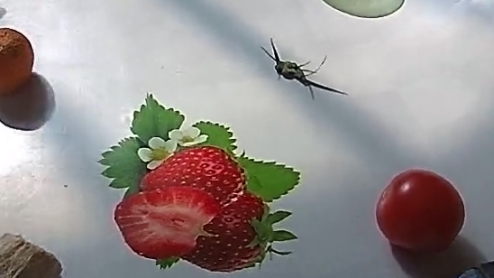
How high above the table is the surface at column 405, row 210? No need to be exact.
Its height is 0.02 meters.
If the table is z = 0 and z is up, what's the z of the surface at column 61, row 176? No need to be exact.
Its height is 0.00 meters.
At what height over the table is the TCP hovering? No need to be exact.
The drop is 0.06 meters.
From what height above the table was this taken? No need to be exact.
The camera is at 0.18 meters.
